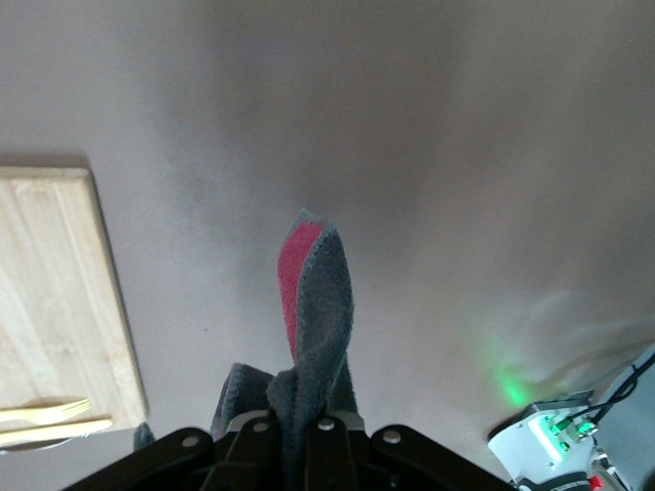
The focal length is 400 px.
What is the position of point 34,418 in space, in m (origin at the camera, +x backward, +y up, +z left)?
(-0.390, -0.171, 0.294)

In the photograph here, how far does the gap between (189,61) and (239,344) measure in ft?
0.912

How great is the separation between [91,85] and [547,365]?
72.7cm

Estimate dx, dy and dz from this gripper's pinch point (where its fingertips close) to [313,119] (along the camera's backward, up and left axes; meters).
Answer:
(-0.113, 0.149, 0.001)

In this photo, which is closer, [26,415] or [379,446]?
[379,446]

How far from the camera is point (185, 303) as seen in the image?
1.175 feet

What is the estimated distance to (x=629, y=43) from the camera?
0.973 feet

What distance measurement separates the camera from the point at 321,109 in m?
0.274

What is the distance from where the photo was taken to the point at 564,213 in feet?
1.343

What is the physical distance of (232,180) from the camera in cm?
29.2

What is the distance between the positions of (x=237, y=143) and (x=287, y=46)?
2.82 inches

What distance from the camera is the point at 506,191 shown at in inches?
14.51

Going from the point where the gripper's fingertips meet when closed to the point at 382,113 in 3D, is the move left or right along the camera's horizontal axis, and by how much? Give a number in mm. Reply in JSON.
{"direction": "right", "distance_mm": 49}

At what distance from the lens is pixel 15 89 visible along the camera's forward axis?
0.222 meters

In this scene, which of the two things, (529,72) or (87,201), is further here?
(529,72)

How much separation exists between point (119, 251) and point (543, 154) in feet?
1.201

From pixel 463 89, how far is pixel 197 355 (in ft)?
1.144

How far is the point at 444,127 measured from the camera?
306 mm

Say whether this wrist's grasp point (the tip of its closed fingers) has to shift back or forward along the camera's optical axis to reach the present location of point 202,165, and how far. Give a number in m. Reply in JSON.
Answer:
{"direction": "forward", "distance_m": 0.114}

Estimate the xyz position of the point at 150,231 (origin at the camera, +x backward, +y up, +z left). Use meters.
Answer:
(-0.302, 0.012, 0.137)

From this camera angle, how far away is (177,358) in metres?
0.404

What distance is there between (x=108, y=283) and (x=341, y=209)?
7.61 inches

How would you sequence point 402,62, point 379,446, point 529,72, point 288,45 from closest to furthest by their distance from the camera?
point 379,446 < point 288,45 < point 402,62 < point 529,72

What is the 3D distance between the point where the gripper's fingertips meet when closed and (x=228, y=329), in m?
0.250

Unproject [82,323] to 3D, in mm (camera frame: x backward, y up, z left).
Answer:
(-325, -64, 205)

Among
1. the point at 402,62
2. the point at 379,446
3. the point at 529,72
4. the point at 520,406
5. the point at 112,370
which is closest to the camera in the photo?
the point at 379,446

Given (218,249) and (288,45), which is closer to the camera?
(288,45)
